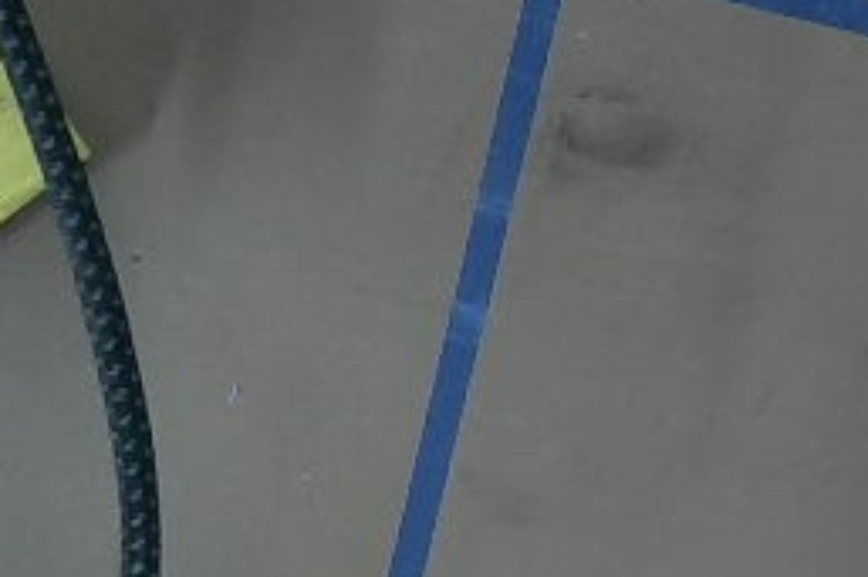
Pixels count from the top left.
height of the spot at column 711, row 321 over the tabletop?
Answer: about 0 mm
